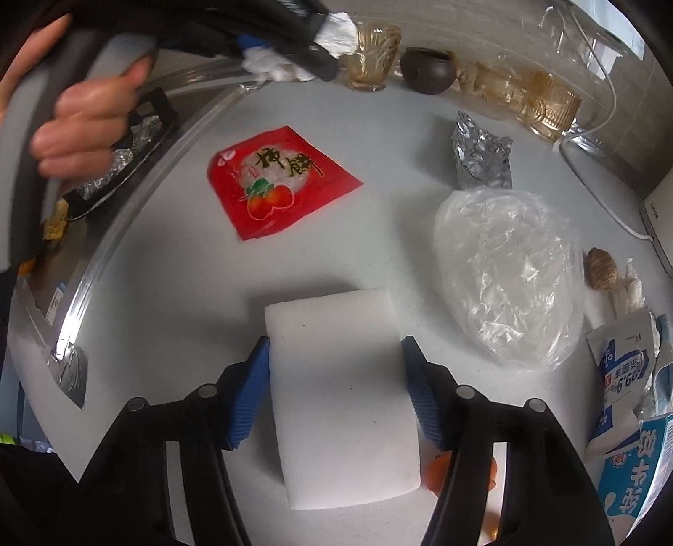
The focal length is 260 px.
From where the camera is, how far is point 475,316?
116mm

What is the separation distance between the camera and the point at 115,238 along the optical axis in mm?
175

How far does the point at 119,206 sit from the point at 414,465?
1.029 ft

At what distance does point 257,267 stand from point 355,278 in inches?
2.38

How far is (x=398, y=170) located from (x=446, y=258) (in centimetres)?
9.4

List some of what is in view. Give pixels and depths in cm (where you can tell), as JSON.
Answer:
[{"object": "clear crumpled plastic bag", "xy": [509, 277]}, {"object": "flat red snack wrapper", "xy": [280, 181], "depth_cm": 17.9}, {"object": "pale grey countertop", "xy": [177, 294], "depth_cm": 14.9}, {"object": "white rectangular foam block", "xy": [341, 391], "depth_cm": 10.4}]

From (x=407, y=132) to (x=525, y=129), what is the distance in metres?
0.194

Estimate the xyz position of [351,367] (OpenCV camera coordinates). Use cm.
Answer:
(0.7, 4.0, 10.9)

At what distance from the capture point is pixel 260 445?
10.9 cm

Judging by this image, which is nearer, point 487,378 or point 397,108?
point 487,378

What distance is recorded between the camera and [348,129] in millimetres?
218

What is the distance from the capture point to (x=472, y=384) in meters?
0.118

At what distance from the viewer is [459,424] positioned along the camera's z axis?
0.064 metres

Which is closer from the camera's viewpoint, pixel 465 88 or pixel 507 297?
pixel 507 297

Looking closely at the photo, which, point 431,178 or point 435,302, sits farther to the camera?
point 431,178

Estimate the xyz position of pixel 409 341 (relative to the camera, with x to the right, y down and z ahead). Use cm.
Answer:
(3.3, 2.9, 11.1)

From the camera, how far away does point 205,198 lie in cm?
18.7

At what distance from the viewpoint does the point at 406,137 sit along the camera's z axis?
8.28 inches
